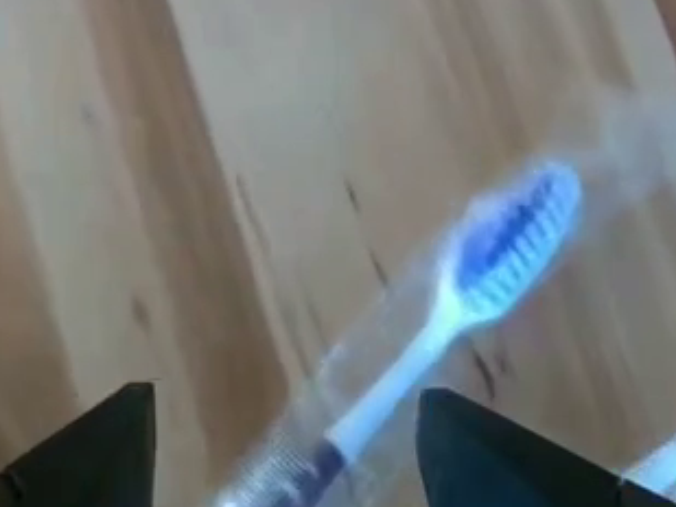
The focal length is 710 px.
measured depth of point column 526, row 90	15 cm
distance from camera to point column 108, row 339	14 cm
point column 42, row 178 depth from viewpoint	15 cm
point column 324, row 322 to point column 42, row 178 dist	7 cm
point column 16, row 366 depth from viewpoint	14 cm
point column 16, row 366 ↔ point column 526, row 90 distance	12 cm
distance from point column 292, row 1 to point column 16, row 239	8 cm
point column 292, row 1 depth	15 cm
